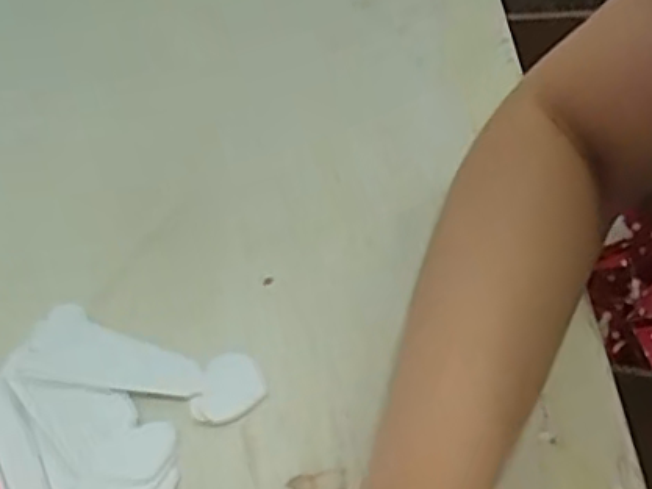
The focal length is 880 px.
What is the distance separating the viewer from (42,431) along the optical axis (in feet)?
1.36

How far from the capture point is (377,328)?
41.6 centimetres

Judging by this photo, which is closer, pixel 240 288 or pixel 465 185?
pixel 465 185

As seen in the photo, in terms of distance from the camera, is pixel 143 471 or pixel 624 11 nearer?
pixel 624 11

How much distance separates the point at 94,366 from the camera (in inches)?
17.27

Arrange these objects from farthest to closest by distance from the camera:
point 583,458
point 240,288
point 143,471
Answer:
point 240,288 > point 143,471 > point 583,458

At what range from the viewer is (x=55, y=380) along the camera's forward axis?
43.6 cm

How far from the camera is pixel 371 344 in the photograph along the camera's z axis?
41.4 cm

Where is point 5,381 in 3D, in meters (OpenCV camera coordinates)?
(-0.154, 0.067, 0.440)

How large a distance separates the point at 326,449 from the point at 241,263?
11.5 cm

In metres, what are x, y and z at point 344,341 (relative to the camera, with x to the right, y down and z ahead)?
(0.009, 0.046, 0.417)

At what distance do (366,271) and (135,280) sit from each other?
0.391 feet

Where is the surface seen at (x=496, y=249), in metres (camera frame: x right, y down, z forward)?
(0.067, 0.002, 0.340)

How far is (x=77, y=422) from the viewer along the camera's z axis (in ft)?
1.37

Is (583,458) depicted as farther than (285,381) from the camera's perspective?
No

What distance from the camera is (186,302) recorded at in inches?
17.94

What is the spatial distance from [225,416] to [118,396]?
0.06 m

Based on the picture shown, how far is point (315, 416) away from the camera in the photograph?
0.40 metres

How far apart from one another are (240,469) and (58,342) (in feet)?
0.41

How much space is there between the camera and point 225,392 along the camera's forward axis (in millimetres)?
411

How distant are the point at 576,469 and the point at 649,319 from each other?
80.6 centimetres

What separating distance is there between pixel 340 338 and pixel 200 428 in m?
0.08

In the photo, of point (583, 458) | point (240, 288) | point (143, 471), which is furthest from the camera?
point (240, 288)
